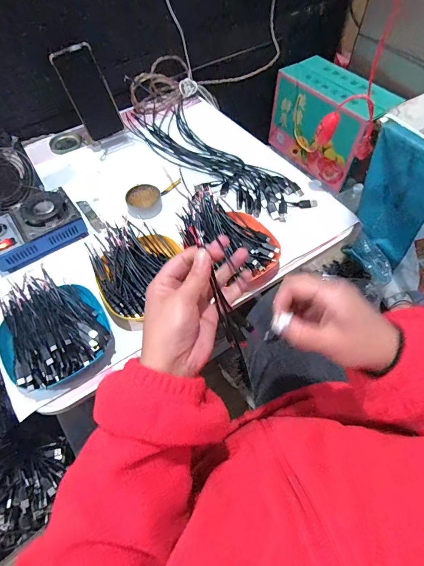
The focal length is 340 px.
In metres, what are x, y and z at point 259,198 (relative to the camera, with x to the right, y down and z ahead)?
(0.086, -0.154, 0.622)

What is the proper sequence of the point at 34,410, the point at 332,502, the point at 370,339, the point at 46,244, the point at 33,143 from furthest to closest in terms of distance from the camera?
the point at 33,143, the point at 46,244, the point at 34,410, the point at 370,339, the point at 332,502

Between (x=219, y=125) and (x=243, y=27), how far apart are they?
0.986 ft

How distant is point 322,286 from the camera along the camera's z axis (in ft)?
1.026

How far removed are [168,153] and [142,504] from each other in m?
0.633

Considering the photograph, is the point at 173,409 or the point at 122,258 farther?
the point at 122,258

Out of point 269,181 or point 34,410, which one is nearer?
point 34,410

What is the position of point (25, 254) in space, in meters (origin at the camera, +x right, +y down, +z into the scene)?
(-0.297, -0.045, 0.542)

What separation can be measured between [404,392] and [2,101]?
83.5cm

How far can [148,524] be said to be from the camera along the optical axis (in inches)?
10.16

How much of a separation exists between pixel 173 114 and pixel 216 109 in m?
0.108

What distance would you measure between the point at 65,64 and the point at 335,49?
0.789 metres

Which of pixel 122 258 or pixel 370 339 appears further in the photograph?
pixel 122 258

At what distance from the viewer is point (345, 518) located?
0.234 meters

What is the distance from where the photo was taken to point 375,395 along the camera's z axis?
325 mm

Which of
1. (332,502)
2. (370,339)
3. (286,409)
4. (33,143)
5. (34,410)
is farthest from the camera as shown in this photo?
(33,143)

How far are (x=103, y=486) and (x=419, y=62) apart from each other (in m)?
1.081

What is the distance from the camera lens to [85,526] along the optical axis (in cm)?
26.4

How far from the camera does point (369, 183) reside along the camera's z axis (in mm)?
842

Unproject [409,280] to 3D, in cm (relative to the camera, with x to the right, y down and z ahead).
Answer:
(52.7, -0.8, 90.6)

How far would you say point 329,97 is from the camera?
0.905 m

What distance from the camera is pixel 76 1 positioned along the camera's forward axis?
2.130 ft

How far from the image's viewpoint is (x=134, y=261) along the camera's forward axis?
516 millimetres
